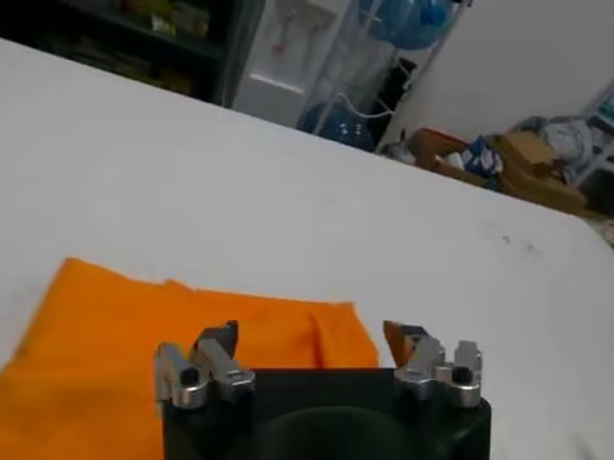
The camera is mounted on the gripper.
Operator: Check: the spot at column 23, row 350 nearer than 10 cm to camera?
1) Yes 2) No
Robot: 2) No
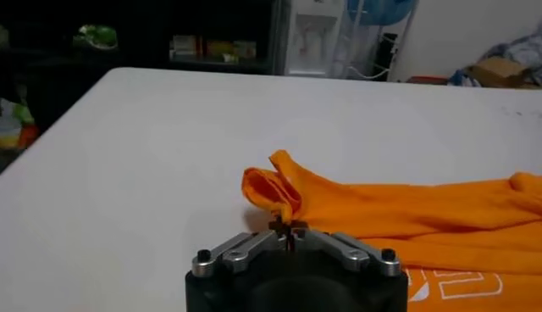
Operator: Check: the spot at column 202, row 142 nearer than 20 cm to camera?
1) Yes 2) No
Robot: 2) No
